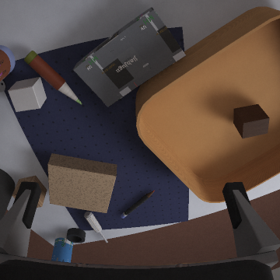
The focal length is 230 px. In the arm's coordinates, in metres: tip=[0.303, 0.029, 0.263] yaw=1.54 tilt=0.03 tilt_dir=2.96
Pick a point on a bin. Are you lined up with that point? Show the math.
Bin: pixel (228, 84)
Spot straight below the gripper: (131, 63)
Gap right in the picture ≈ 0.138 m
Gap up in the picture ≈ -0.033 m
Picture right, in the arm's axes = (cos(yaw), sin(yaw)) = (cos(1.54), sin(1.54)) = (0.031, 1.000)
Picture up, in the arm's axes = (-sin(yaw), cos(yaw)) = (-1.000, 0.031)
Move = gap right × picture right + gap up × picture up = 0.138 × (0.031, 1.000) + (-0.033) × (-1.000, 0.031) = (0.037, 0.137) m
Target = tip + move = (0.303, 0.029) + (0.037, 0.137) = (0.340, 0.166) m
Length of the move = √(0.037² + 0.137²) = 0.142 m
Lined up (within 0.02 m)? 0.142 ≥ 0.02, so no
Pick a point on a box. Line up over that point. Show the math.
Box: pixel (129, 57)
Spot straight below the gripper: (131, 63)
Gap right in the picture ≈ -0.002 m
Gap up in the picture ≈ 0.007 m
Picture right, in the arm's axes = (cos(yaw), sin(yaw)) = (cos(1.54), sin(1.54)) = (0.031, 1.000)
Picture up, in the arm's axes = (-sin(yaw), cos(yaw)) = (-1.000, 0.031)
Move = gap right × picture right + gap up × picture up = -0.002 × (0.031, 1.000) + 0.007 × (-1.000, 0.031) = (-0.007, -0.002) m
Target = tip + move = (0.303, 0.029) + (-0.007, -0.002) = (0.296, 0.027) m
Length of the move = √((-0.007)² + (-0.002)²) = 0.007 m
Lined up before moving (within 0.02 m)? 0.007 < 0.02, so yes
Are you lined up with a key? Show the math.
Key: pixel (0, 86)
Spot straight below the gripper: (131, 63)
Gap right in the picture ≈ -0.195 m
Gap up in the picture ≈ -0.033 m
Picture right, in the arm's axes = (cos(yaw), sin(yaw)) = (cos(1.54), sin(1.54)) = (0.031, 1.000)
Picture up, in the arm's axes = (-sin(yaw), cos(yaw)) = (-1.000, 0.031)
Move = gap right × picture right + gap up × picture up = -0.195 × (0.031, 1.000) + (-0.033) × (-1.000, 0.031) = (0.027, -0.196) m
Target = tip + move = (0.303, 0.029) + (0.027, -0.196) = (0.330, -0.167) m
Length of the move = √(0.027² + (-0.196)²) = 0.198 m
Lined up (within 0.02 m)? 0.198 ≥ 0.02, so no
